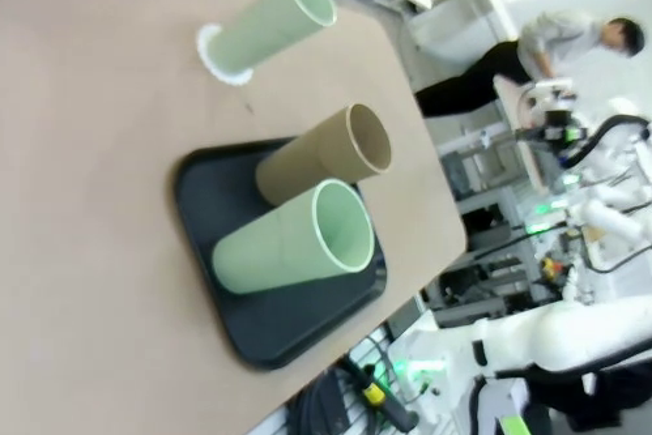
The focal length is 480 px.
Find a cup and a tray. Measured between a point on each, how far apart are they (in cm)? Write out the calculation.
Cup: pixel (348, 146), depth ≈ 49.6 cm
Tray: pixel (272, 325), depth ≈ 54.9 cm
Gap in the image plane ≈ 21.5 cm
Depth gap = 54.9 - 49.6 = 5.3 cm
Straight-line distance = sqrt(gap in the image plane^2 + depth gap^2) = sqrt(21.5^2 + 5.3^2) = 22.1 cm
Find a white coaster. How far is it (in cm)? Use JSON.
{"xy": [208, 32], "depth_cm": 57.6}
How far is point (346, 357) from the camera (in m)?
0.852
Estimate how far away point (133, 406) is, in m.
0.387
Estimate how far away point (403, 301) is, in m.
0.789
